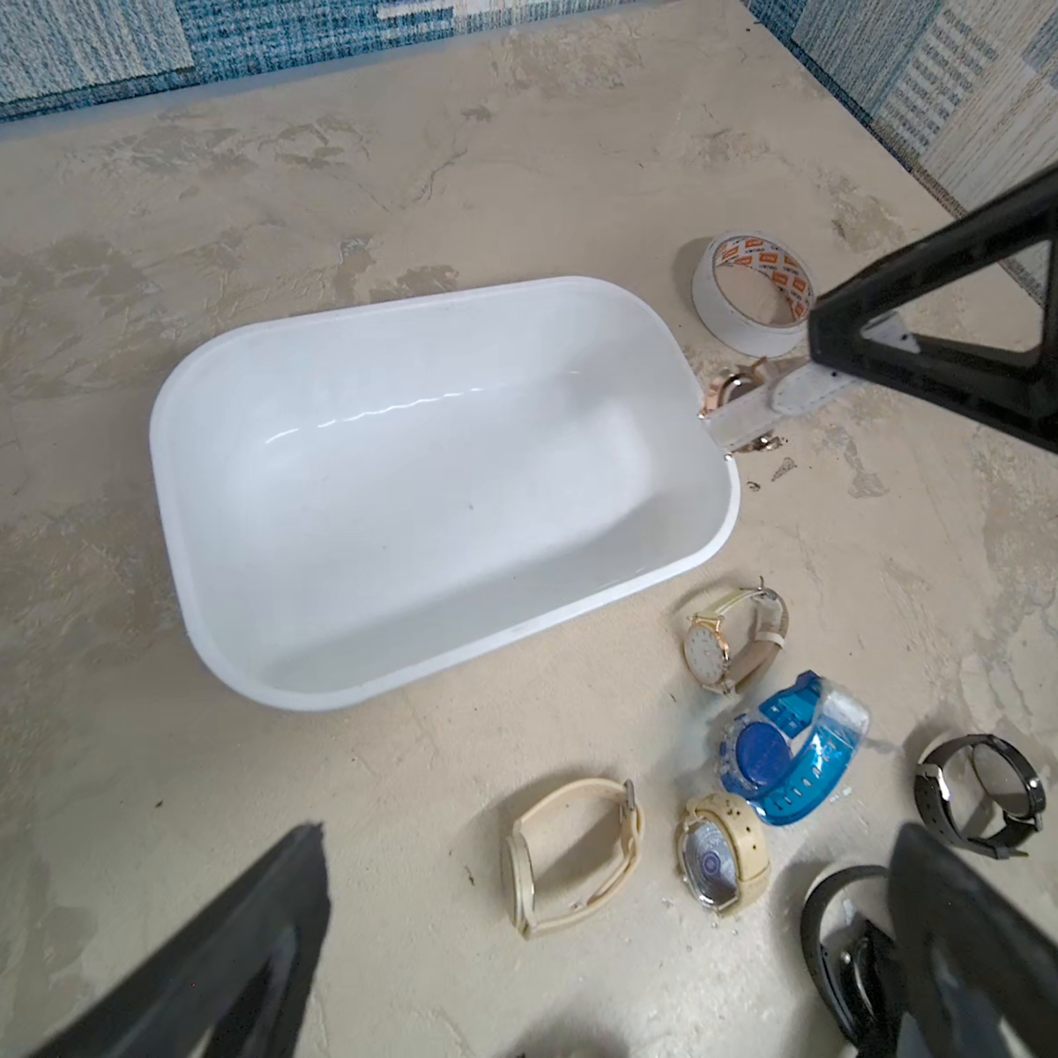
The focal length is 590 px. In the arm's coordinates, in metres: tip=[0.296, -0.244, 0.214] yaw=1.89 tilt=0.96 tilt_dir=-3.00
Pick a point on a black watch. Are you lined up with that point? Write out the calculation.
Black watch: pixel (995, 846)
Where the gripper would land if it went straight down: (507, 841)
Offset right in the image: about 0.251 m
Offset up in the image: about -0.004 m
Image right, in the arm's axes = (cos(yaw), sin(yaw)) = (cos(1.89), sin(1.89)) = (-0.314, 0.949)
Image up, in the arm's axes = (-sin(yaw), cos(yaw)) = (-0.949, -0.314)
Move = offset right * image right + offset up * image up = 0.251 * (-0.314, 0.949) + (-0.004) * (-0.949, -0.314) = (-0.075, 0.239) m
Target = tip + move = (0.296, -0.244) + (-0.075, 0.239) = (0.221, -0.005) m
Length of the move = sqrt((-0.075)^2 + 0.239^2) = 0.250 m
Lined up (within 0.02 m)? 0.250 >= 0.02, so no
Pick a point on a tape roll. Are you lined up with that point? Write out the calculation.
Tape roll: pixel (755, 251)
Where the gripper would land if it went straight down: (507, 841)
Offset right in the image: about 0.155 m
Offset up in the image: about 0.363 m
Image right, in the arm's axes = (cos(yaw), sin(yaw)) = (cos(1.89), sin(1.89)) = (-0.314, 0.949)
Image up, in the arm's axes = (-sin(yaw), cos(yaw)) = (-0.949, -0.314)
Move = offset right * image right + offset up * image up = 0.155 * (-0.314, 0.949) + 0.363 * (-0.949, -0.314) = (-0.393, 0.033) m
Target = tip + move = (0.296, -0.244) + (-0.393, 0.033) = (-0.097, -0.211) m
Length of the move = sqrt((-0.393)^2 + 0.033^2) = 0.394 m
Lined up (within 0.02 m)? 0.394 >= 0.02, so no
